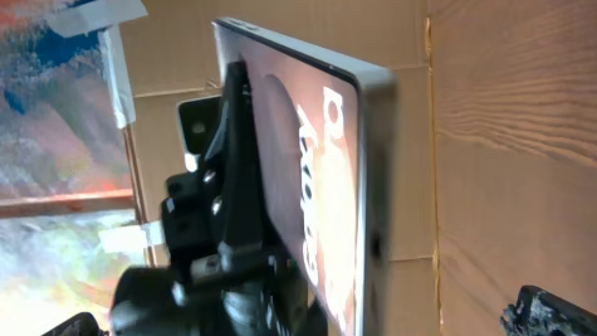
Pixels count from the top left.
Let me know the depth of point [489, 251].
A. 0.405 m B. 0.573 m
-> B
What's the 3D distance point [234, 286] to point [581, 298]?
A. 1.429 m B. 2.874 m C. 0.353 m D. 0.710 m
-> C
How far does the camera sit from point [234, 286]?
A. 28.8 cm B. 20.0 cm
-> B
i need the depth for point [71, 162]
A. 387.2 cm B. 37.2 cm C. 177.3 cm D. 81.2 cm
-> D
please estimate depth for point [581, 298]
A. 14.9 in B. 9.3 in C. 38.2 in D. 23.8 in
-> A
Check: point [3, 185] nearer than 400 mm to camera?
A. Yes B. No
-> B
